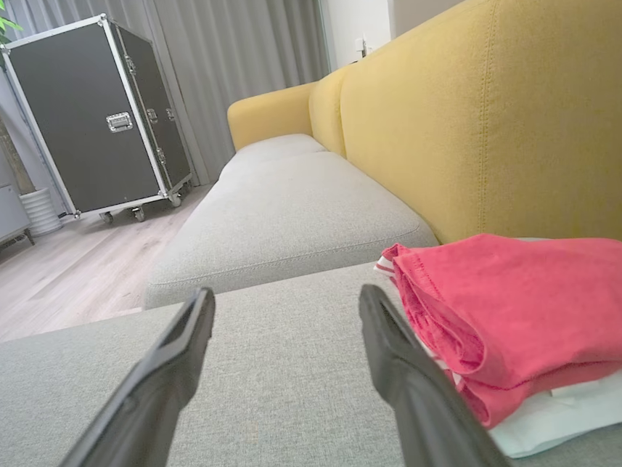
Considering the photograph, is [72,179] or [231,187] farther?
[72,179]

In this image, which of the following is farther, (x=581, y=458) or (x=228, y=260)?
(x=228, y=260)

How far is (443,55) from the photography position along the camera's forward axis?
0.613 metres

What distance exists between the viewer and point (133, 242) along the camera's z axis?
212.9 cm

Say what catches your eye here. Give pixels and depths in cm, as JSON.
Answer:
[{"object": "yellow backrest", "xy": [506, 110], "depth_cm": 52.9}]

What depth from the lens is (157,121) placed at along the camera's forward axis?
272.8 centimetres

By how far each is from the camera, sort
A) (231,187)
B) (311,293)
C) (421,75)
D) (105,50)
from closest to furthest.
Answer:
(311,293) < (421,75) < (231,187) < (105,50)

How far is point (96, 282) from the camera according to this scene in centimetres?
161.3

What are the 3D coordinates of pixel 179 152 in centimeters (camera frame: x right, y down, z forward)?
(-116.0, -71.0, 314.8)

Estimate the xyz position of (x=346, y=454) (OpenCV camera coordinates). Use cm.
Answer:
(2.1, 12.9, 19.8)

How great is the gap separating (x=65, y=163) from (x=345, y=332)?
2804 millimetres

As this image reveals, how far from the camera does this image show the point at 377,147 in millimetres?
1054

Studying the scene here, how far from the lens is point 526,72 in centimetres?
51.3

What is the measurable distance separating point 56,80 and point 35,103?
0.214 m

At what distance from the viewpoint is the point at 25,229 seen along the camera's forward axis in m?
2.557

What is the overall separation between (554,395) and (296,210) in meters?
0.608

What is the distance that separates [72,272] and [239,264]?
1663 millimetres

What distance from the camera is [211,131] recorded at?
11.673ft
